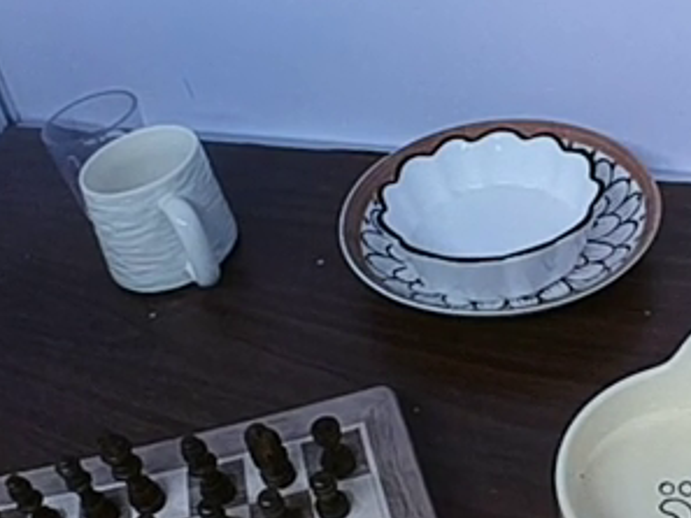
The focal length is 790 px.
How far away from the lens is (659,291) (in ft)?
1.506

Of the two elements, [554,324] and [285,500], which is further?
[554,324]

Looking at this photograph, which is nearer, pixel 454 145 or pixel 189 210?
pixel 189 210

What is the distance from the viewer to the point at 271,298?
1.739 ft

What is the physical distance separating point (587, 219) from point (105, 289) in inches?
13.81

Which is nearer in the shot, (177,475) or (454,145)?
(177,475)

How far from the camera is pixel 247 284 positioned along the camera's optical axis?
0.546 meters

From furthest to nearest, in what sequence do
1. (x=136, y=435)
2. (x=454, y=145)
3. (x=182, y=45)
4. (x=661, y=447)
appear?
(x=182, y=45) → (x=454, y=145) → (x=136, y=435) → (x=661, y=447)

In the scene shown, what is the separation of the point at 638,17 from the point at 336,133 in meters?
0.288

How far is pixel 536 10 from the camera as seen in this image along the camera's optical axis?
1.751 feet

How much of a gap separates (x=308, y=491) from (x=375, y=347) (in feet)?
0.411

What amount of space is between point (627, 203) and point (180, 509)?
1.035ft

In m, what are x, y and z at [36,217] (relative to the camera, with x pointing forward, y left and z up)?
(0.682, 0.282, 0.035)

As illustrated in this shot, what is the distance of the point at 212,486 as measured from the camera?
372mm

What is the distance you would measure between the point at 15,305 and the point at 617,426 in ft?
1.479

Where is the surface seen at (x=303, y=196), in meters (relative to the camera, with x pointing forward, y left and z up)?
(0.621, 0.033, 0.049)

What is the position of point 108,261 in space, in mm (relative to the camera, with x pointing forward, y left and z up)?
(563, 174, -3)

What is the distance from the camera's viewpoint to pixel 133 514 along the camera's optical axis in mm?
379

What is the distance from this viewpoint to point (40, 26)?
30.85 inches

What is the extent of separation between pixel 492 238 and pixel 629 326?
0.365 feet

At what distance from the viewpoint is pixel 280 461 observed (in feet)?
1.206

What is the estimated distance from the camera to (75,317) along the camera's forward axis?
558mm

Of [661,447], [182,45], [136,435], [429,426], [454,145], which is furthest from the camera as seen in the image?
[182,45]
